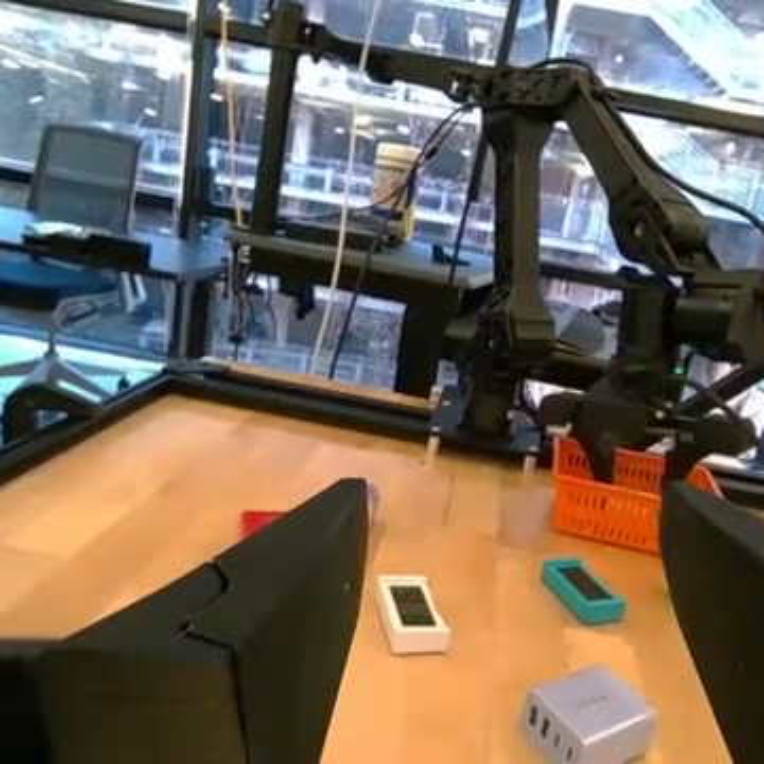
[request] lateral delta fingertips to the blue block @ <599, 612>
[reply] right: 9.8 cm
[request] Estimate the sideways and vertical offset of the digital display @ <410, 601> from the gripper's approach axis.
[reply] left: 3.6 cm, down: 23.2 cm
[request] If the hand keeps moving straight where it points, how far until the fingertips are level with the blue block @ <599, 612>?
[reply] about 31.4 cm
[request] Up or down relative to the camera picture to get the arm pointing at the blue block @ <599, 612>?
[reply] down
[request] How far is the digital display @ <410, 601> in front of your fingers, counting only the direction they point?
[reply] about 28.3 cm
